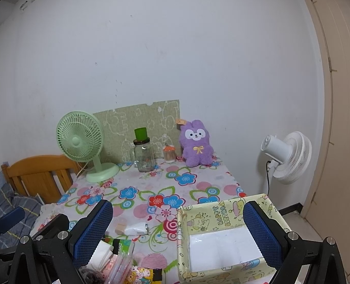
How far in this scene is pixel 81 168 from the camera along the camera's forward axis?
75.9 cm

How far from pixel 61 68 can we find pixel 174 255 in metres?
0.972

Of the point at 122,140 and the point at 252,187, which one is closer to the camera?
the point at 122,140

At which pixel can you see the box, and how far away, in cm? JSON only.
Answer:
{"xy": [227, 219], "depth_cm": 29.9}

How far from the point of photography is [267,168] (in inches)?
27.93

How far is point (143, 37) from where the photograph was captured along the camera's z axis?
633 mm

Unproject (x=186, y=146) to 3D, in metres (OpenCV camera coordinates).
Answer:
(0.050, 0.018, 0.688)

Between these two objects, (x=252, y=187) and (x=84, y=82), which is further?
(x=252, y=187)

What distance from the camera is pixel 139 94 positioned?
718 mm

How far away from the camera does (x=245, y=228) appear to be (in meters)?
0.303

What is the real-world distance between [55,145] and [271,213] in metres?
1.046

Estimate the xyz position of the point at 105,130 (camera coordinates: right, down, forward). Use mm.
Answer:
(-357, -65, 755)

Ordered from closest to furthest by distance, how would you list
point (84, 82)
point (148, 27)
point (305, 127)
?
point (148, 27)
point (84, 82)
point (305, 127)

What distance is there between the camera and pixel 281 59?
67.6 cm

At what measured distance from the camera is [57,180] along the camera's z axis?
2.613 feet

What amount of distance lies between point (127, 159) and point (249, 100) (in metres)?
0.718

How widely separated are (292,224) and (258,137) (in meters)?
0.902

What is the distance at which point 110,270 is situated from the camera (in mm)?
222

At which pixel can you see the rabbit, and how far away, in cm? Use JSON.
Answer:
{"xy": [197, 143], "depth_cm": 67.3}
